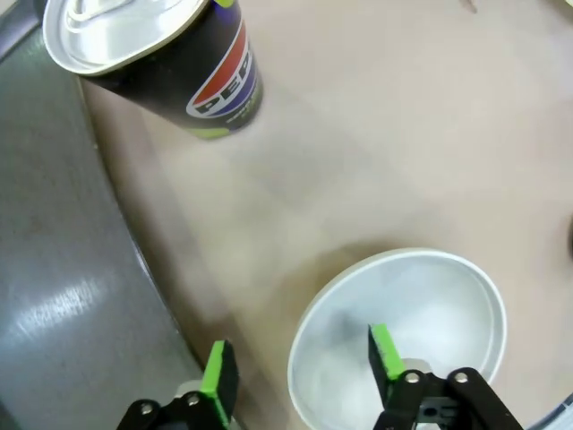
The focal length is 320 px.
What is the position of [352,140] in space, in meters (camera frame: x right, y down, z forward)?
(0.035, -0.042, 0.166)

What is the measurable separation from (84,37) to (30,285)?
0.667ft

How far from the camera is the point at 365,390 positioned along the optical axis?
0.534 ft

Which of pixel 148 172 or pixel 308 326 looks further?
pixel 148 172

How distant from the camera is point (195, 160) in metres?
0.168

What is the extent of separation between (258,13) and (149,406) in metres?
0.190

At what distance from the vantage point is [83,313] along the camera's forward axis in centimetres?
17.8

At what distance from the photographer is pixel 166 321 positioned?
0.178 metres

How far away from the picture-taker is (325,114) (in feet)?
0.540

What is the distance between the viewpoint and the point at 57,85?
0.521 feet

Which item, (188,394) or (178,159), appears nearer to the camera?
(188,394)

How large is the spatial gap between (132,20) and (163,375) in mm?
198

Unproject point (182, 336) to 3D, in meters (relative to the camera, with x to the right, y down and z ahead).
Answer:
(-0.062, 0.070, 0.180)

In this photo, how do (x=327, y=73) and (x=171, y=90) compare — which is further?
(x=327, y=73)

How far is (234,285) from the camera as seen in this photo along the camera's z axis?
178mm

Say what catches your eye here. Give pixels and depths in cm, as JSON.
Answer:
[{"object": "white bowl", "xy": [430, 296], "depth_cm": 15.6}]

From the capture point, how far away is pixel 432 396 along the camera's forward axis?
84 millimetres

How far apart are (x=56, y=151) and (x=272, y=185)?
13.9 cm
